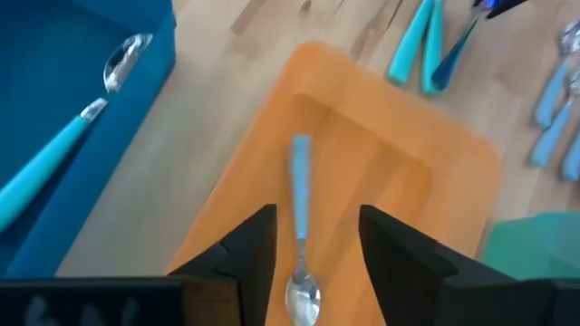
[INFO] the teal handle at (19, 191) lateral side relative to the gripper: Left.
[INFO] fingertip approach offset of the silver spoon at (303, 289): 9 centimeters.
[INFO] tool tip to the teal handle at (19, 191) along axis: 10 centimeters.
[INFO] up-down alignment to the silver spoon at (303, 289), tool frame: Down 12 centimeters.
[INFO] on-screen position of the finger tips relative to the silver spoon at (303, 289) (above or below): Above.
